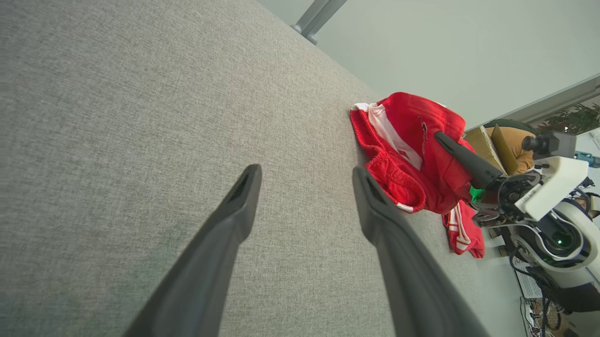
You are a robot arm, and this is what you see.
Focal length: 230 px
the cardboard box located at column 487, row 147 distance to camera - 108 cm
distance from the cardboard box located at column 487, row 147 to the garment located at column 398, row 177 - 111 cm
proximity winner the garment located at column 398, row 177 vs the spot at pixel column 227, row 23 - The spot at pixel column 227, row 23
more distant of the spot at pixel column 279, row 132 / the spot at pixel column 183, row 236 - The spot at pixel column 279, row 132
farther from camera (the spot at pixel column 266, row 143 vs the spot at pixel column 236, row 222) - The spot at pixel column 266, row 143
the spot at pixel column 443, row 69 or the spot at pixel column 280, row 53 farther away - The spot at pixel column 443, row 69
